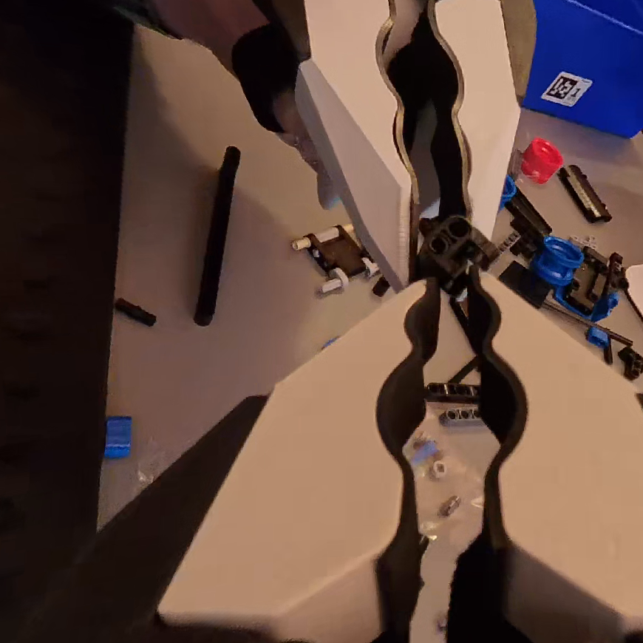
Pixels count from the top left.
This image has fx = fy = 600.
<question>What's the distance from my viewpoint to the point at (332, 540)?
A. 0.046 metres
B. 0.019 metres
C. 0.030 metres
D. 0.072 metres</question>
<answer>D</answer>
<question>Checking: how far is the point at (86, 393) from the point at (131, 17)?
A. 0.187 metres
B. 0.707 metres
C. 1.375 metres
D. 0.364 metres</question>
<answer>A</answer>
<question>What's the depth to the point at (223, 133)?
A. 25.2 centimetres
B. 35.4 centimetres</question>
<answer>B</answer>
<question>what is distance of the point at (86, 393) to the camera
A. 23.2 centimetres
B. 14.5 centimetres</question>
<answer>A</answer>
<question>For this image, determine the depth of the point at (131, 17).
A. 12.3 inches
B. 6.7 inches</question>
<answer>A</answer>
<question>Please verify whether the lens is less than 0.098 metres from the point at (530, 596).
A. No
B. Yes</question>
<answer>B</answer>
